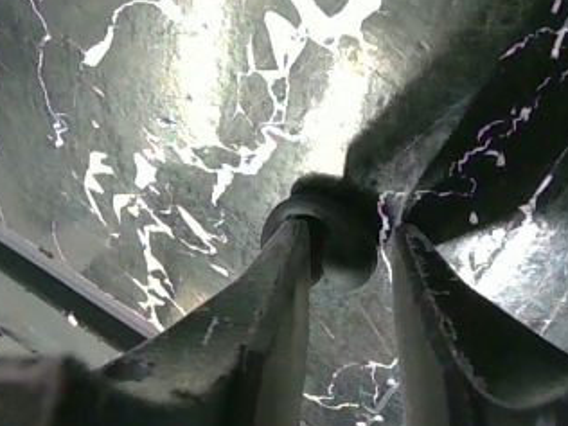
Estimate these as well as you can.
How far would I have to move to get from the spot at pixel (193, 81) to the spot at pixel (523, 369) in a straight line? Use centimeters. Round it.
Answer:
10 centimeters
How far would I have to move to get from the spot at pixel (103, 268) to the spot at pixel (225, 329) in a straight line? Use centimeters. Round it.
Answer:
17 centimeters
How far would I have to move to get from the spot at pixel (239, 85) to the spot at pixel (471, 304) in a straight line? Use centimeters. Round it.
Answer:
7 centimeters
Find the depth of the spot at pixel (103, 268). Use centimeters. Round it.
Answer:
25 centimeters
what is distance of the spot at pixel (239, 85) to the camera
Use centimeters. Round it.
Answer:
15 centimeters
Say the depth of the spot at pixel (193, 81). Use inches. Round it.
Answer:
6 inches
